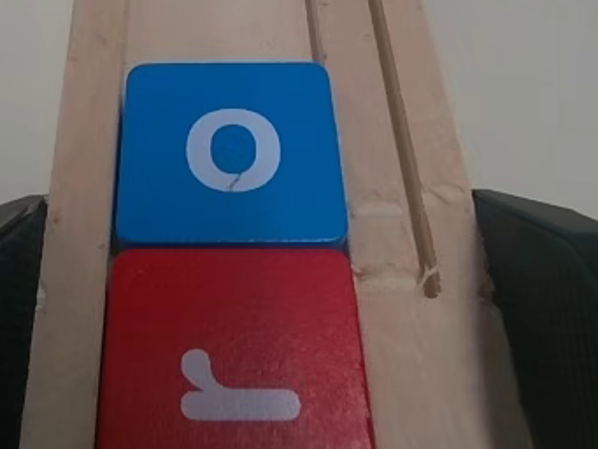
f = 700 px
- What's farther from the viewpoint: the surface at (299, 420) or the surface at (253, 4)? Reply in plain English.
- Looks like the surface at (253, 4).
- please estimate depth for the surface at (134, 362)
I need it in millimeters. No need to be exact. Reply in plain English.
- Roughly 79 mm.
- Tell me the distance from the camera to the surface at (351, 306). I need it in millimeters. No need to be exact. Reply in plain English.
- Looks like 87 mm.
